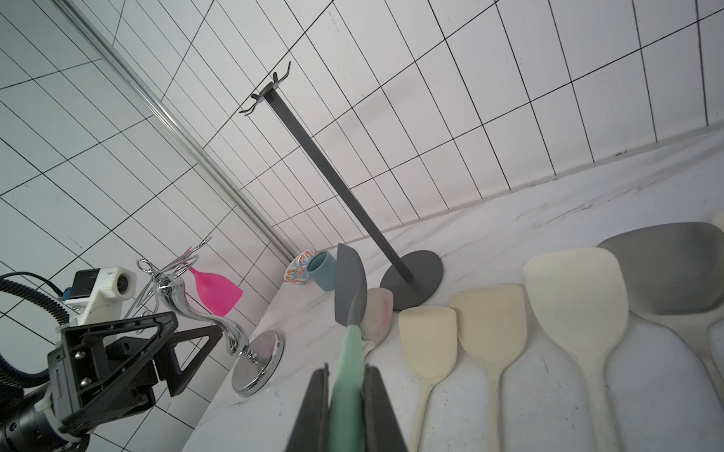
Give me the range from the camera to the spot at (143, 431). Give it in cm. Approximately 60.5 centimeters.
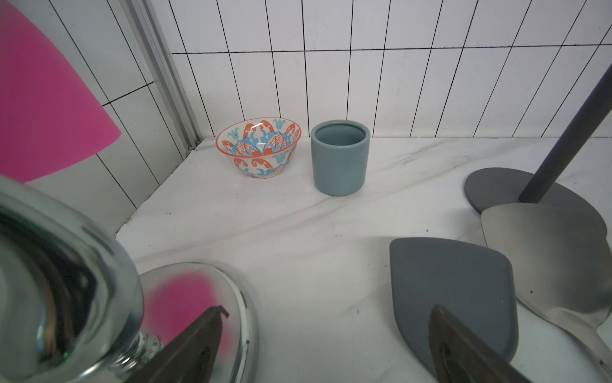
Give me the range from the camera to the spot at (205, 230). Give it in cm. Approximately 24.6 centimeters.
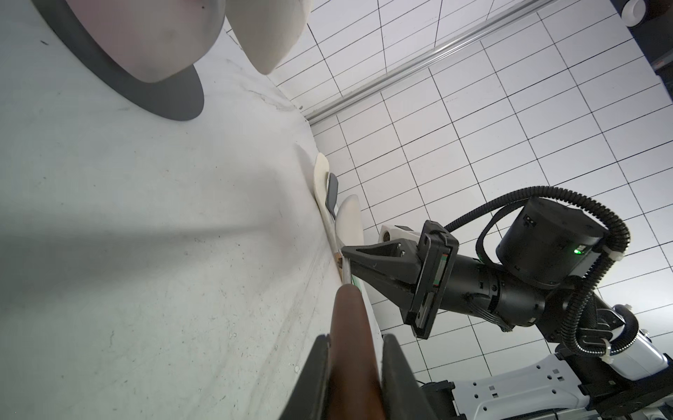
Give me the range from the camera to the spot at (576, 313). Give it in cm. Approximately 20.9 centimeters.
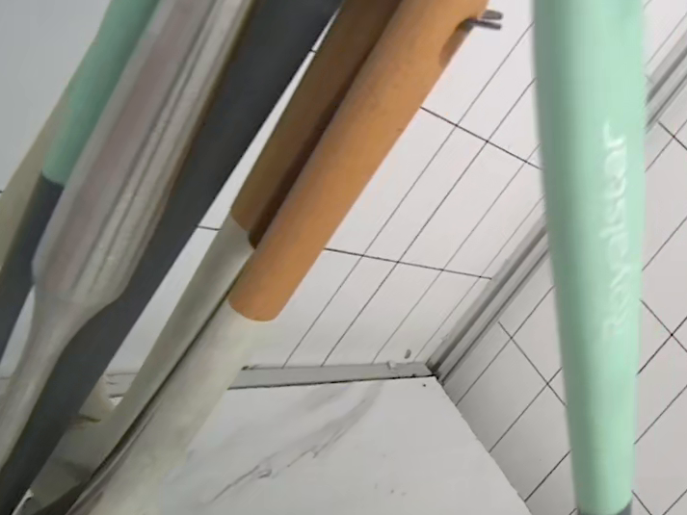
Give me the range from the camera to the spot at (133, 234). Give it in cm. Approximately 21.8 centimeters.
